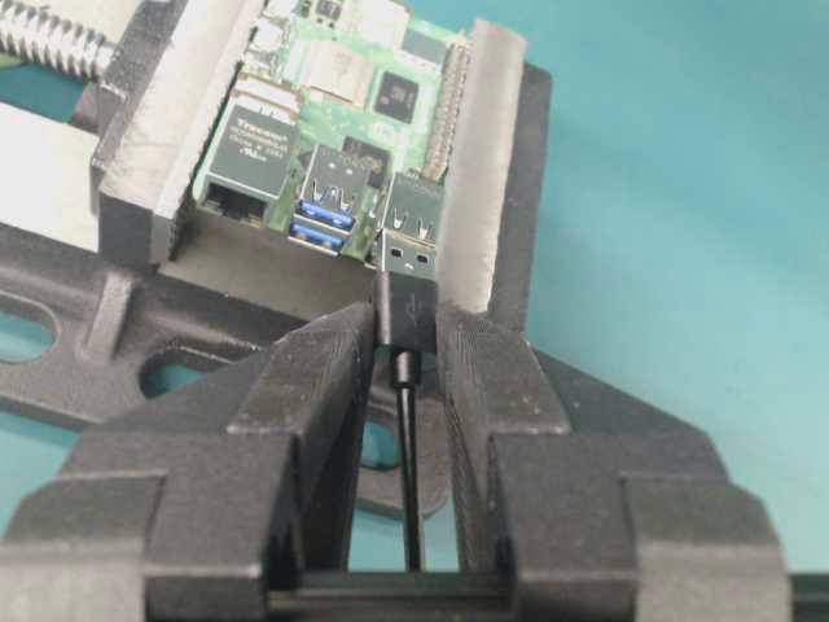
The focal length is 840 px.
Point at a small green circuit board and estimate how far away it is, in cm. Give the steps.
Pixel: (346, 87)
Edges: (236, 81), (447, 158)
Size in the image = √((447 − 236)² + (158 − 81)²) = 225 px
Actual size ≈ 5.7 cm
Depth = focal length × actual size / size in the image = 840 × 5.7 / 225 = 21.3 cm
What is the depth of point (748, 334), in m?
0.324
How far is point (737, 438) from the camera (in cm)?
29.2
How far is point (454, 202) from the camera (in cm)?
22.0
